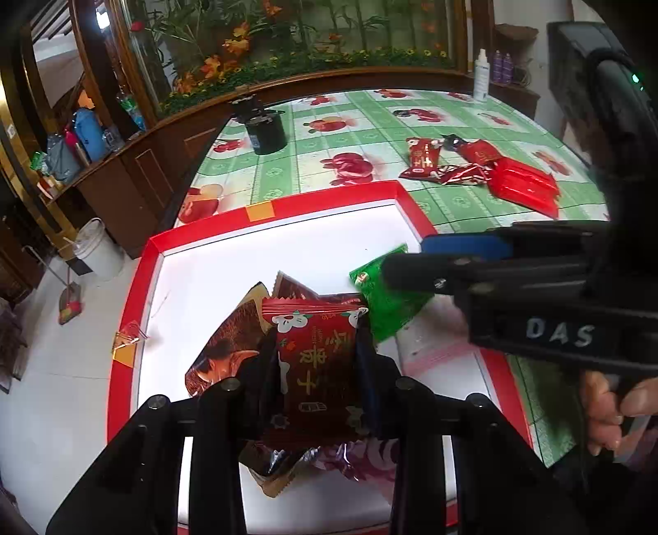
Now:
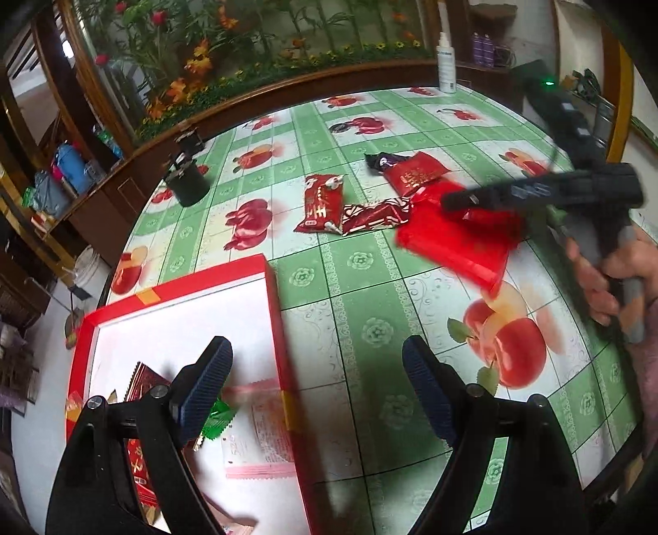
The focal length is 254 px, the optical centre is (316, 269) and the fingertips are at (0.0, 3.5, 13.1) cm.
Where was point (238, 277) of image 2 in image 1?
[368, 201]
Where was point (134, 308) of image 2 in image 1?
[232, 227]
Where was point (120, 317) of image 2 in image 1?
[204, 239]
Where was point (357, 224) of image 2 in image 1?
[453, 177]
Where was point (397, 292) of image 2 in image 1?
[493, 224]
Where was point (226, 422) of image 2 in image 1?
[399, 321]
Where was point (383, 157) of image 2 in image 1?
[455, 138]
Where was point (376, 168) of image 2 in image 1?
[450, 144]
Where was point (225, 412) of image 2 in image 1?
[395, 313]
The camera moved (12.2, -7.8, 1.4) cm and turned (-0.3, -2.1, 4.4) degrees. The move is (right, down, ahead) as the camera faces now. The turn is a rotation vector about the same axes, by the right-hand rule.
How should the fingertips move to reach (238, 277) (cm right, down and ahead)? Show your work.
Same point in image 1: (368, 201)
Lens distortion: small
With the camera's turn undone = (368, 201) rotated by (0.3, 2.1, -4.4) degrees = (372, 195)
Shift in x = 372 - 238 = 134 px
Pixels from centre = 372 - 316 = 56 px
Depth = (focal length * move right - pixels from centre * move ahead) / shift = (254 * 12.2 - 56 * 1.4) / 134 = (3098.8 - 78.4) / 134 = 3020.4 / 134 = 22.5 cm
Right of the camera ≈ -7.2 cm
Down from the camera ≈ 0.7 cm
From the fingertips = (right, down, depth) - fingertips = (-7.2, 0.7, 22.5) - (0.0, 3.5, 13.1) = (-7.2, -2.8, 9.4) cm
Would the fingertips close on that exact spot? no
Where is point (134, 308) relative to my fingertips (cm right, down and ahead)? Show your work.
Same point in image 1: (232, 227)
Lens distortion: too large to triangulate
Depth by eye ≈ 22.2 cm
Right of the camera ≈ -19.8 cm
Down from the camera ≈ 4.2 cm
From the fingertips = (right, down, depth) - fingertips = (-19.8, 4.2, 22.2) - (0.0, 3.5, 13.1) = (-19.8, 0.7, 9.1) cm
Would the fingertips close on that exact spot? no
